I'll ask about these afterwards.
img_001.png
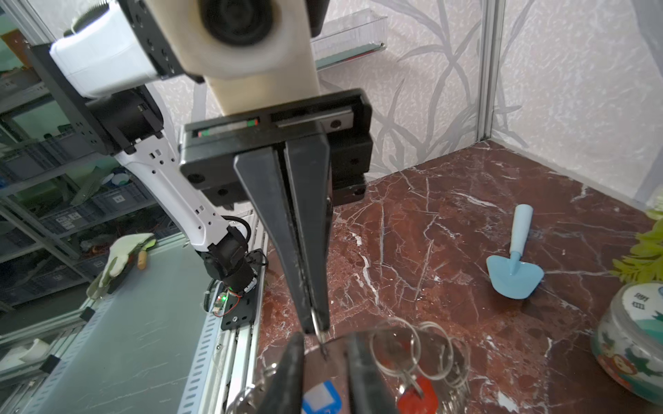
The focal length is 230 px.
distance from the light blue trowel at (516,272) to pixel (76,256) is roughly 3125 millimeters
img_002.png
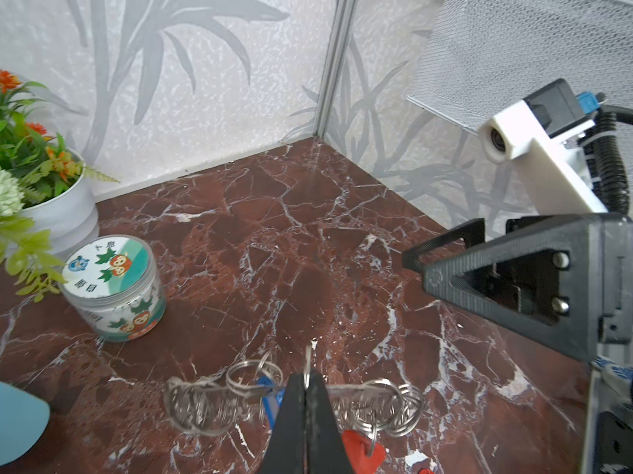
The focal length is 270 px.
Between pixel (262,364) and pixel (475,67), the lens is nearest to pixel (262,364).
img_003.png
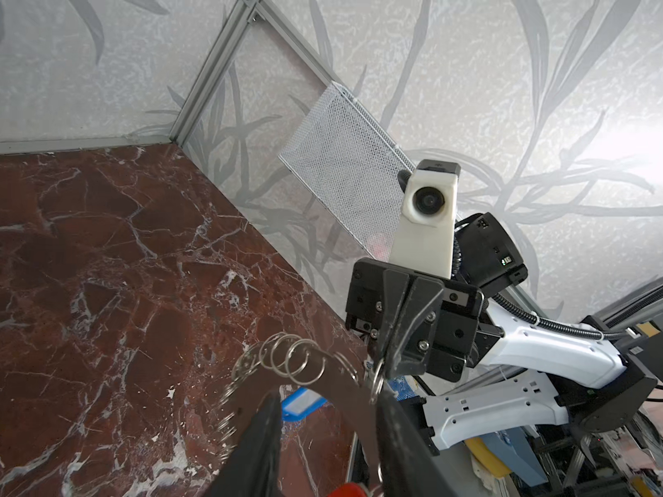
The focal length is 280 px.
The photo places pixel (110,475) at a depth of 289 millimeters.
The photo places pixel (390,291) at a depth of 191 millimeters.
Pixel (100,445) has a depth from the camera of 296 millimeters.
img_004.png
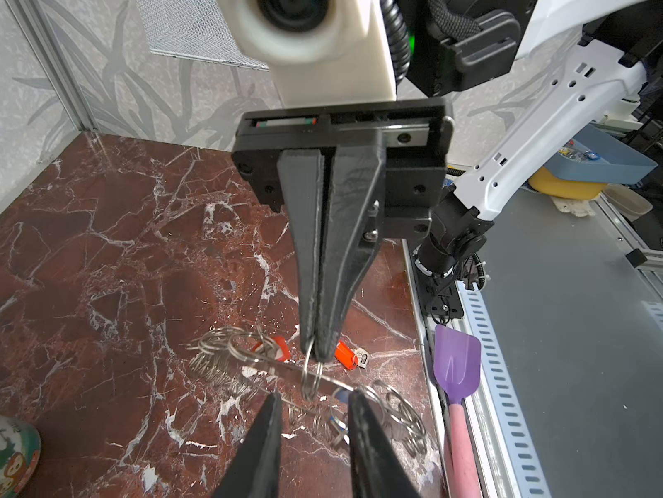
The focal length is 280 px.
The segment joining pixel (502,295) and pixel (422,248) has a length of 172 millimeters.
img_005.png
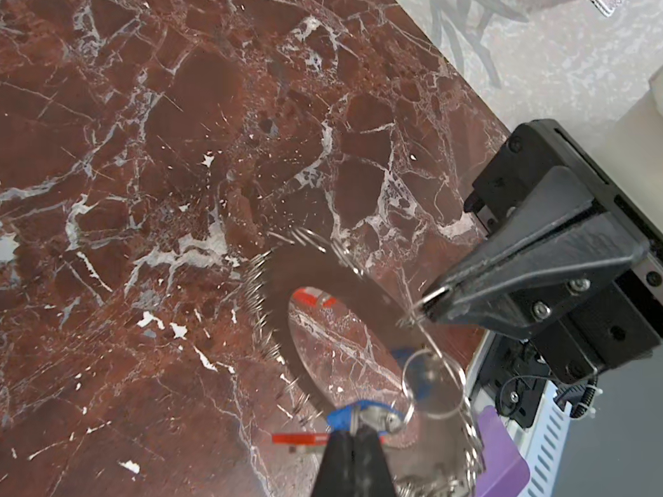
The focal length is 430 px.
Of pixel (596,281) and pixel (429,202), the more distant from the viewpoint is pixel (429,202).
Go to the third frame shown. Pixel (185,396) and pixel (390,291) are 345 millimeters apart.
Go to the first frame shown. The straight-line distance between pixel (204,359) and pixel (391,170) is 706 millimeters.
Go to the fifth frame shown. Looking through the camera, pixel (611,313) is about 177 millimeters away.
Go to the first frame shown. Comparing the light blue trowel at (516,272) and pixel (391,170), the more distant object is pixel (391,170).
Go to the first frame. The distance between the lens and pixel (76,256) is 2132 millimeters.
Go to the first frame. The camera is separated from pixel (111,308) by 629 millimeters.
